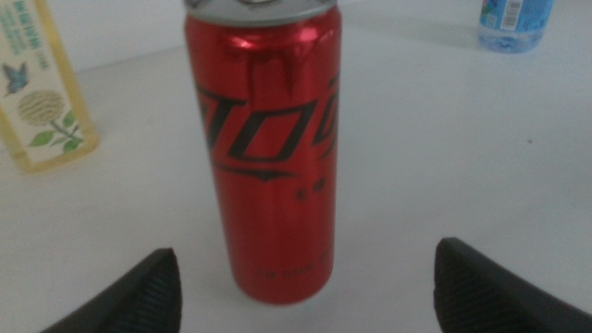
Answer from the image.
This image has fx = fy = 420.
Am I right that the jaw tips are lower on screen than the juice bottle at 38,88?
yes
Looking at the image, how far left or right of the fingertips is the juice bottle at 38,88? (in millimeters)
left by 180
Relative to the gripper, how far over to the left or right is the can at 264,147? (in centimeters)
left by 1.6
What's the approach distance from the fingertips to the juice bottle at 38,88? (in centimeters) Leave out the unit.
18.8
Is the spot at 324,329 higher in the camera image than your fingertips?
no
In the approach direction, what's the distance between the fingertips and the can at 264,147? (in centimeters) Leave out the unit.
4.6
